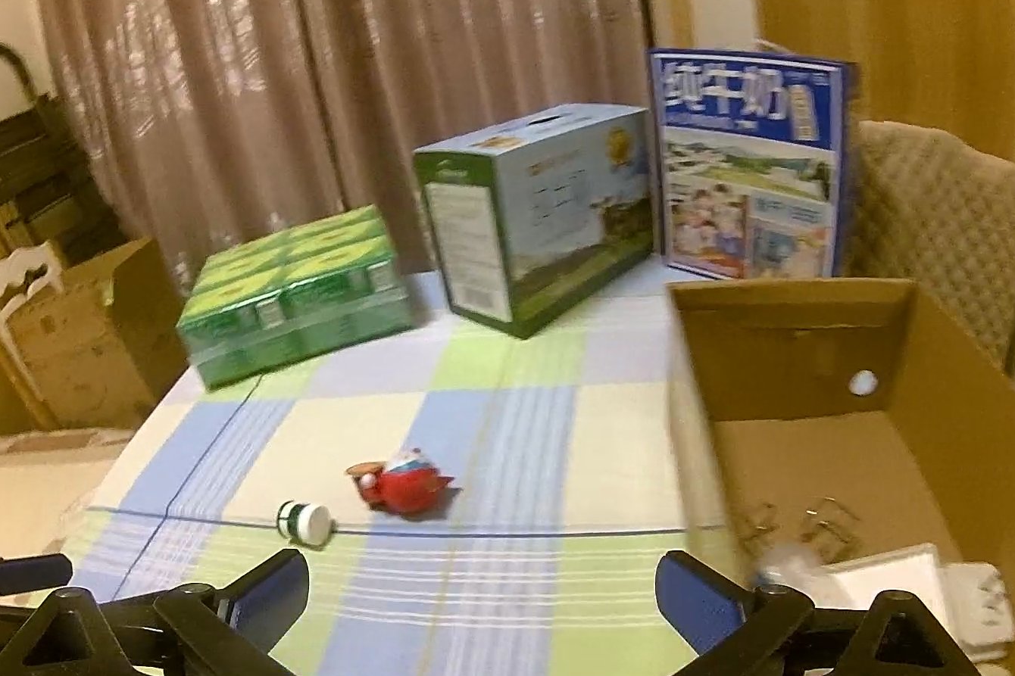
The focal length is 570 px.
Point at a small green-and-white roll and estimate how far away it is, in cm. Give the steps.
Position in the image: (304, 522)
Edge pixels: (275, 517), (334, 531)
Apparent size = √((334 - 275)² + (531 - 517)²) = 61 px
Actual size ≈ 4.7 cm
Depth = focal length · actual size / apparent size = 570 · 4.7 / 61 = 43.9 cm
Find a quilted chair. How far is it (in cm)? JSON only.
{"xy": [939, 216], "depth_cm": 52.8}
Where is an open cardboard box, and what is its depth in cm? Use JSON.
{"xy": [826, 344], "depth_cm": 37.9}
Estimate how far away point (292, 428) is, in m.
0.542
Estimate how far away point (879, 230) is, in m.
0.558
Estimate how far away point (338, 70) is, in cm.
122.1
